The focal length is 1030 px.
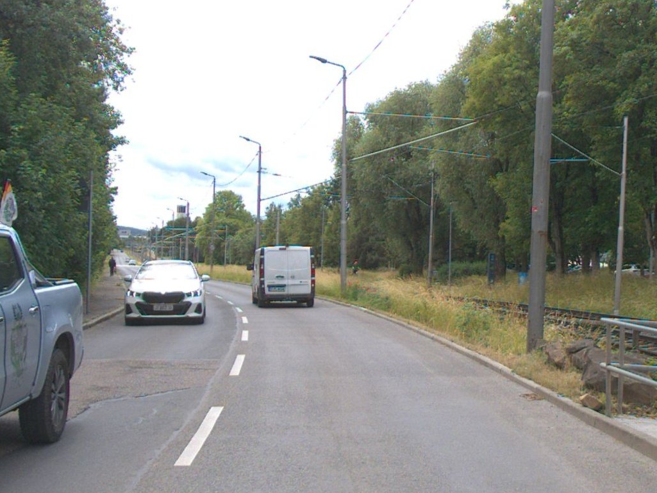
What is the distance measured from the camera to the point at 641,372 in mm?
10645

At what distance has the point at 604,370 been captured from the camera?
1062cm

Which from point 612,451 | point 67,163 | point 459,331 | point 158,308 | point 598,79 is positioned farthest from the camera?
point 598,79

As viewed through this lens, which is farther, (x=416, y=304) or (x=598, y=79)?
(x=598, y=79)

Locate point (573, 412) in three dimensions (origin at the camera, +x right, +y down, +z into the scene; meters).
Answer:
(2.44, 1.57, 10.17)

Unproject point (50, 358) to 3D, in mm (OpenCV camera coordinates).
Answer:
(-2215, 852, 8440)

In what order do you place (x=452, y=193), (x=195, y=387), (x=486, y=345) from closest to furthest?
1. (x=195, y=387)
2. (x=486, y=345)
3. (x=452, y=193)

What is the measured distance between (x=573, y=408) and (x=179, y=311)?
53.6 feet

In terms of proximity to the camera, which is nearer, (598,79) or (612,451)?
(612,451)

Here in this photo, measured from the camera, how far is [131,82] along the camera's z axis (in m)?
37.4

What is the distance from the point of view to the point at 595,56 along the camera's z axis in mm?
46477

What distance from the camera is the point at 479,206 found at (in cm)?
7399

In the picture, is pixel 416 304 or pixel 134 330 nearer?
pixel 134 330

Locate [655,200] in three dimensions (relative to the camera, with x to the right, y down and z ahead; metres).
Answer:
(14.77, -1.96, 45.89)

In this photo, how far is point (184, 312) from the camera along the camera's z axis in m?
25.6

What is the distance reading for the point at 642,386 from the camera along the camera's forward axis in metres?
10.4

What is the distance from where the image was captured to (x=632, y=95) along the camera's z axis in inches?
1715

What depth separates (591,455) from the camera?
8.18 meters

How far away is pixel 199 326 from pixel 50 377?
54.0ft

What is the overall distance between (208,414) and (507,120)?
50869 millimetres

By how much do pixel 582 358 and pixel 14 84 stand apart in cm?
1809

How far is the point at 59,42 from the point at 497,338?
525 inches

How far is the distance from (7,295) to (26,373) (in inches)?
41.7
